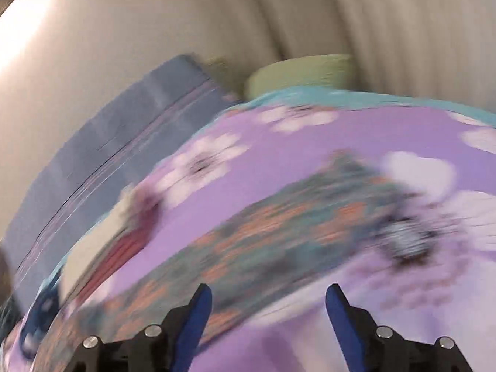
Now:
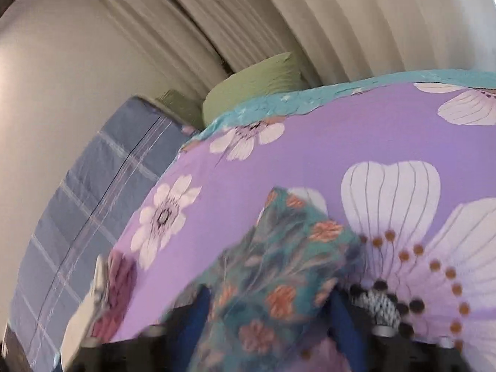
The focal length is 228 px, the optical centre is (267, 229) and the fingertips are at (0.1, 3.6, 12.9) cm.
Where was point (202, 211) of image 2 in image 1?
[245, 166]
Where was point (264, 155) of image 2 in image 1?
[312, 133]
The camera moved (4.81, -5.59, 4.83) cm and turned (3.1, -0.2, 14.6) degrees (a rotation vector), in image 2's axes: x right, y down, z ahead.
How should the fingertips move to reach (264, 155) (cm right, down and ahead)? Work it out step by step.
Match in image 1: (312, 133)
Lens distortion: too large to triangulate
Depth by eye ≈ 35.0 cm
Right of the camera ≈ -0.4 cm
Down from the camera ≈ -11.9 cm
From the fingertips = (right, down, depth) − fingertips = (-0.4, -11.9, 35.0) − (0.1, 3.6, 12.9) = (-0.5, -15.5, 22.1) cm
Would the fingertips close on that exact spot? no
